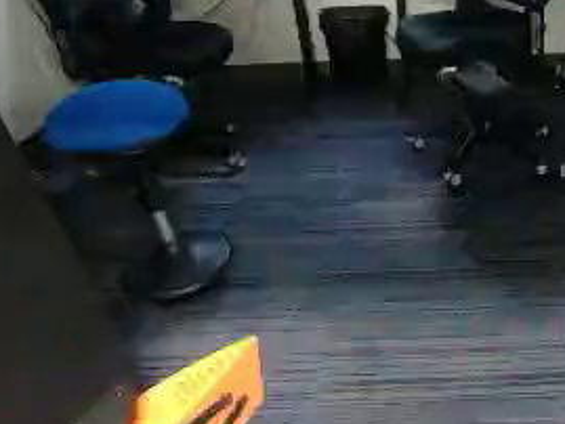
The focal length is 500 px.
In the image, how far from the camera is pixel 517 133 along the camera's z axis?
6.817 feet

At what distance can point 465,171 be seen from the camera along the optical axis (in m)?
1.930

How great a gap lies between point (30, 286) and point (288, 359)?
66.7 centimetres

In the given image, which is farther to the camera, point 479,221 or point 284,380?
point 479,221

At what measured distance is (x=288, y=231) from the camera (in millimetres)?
1807

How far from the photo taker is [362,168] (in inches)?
82.58

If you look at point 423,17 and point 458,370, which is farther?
point 423,17

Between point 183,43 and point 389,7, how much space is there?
131.7 centimetres

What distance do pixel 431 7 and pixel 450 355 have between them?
2.218 meters

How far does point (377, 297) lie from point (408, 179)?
0.678 metres

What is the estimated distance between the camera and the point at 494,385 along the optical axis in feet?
3.590

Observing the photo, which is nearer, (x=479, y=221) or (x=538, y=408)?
(x=538, y=408)

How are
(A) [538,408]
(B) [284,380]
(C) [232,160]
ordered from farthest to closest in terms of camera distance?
1. (C) [232,160]
2. (B) [284,380]
3. (A) [538,408]

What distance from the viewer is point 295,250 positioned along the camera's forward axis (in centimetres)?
171.5

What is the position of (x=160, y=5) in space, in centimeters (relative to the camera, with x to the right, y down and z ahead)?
(-46.5, -84.2, 234.1)

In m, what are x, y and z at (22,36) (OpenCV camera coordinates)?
(-1.094, -0.766, 2.690)

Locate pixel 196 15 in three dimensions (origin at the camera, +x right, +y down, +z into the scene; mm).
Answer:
(-450, -1108, 3184)

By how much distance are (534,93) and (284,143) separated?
1.355 metres

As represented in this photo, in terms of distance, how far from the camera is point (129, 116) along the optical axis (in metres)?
1.374

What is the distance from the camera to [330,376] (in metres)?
1.246

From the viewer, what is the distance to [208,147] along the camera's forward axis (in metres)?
2.458

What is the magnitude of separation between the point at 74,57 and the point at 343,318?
51.94 inches

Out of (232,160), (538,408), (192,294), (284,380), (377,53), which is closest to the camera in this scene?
(538,408)
